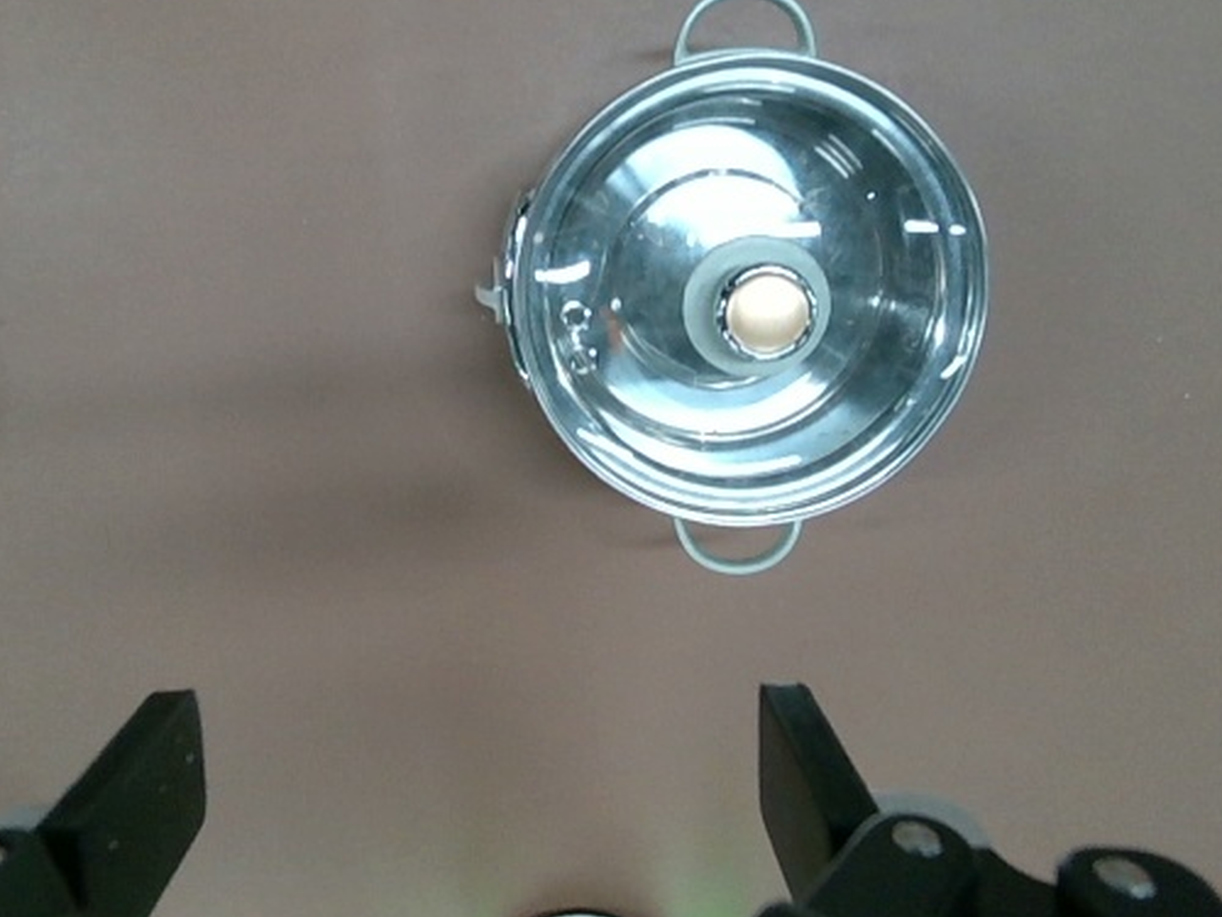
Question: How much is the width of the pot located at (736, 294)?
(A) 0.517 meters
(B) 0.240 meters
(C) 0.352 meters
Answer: B

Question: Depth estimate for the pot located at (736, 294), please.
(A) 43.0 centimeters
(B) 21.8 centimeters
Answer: A

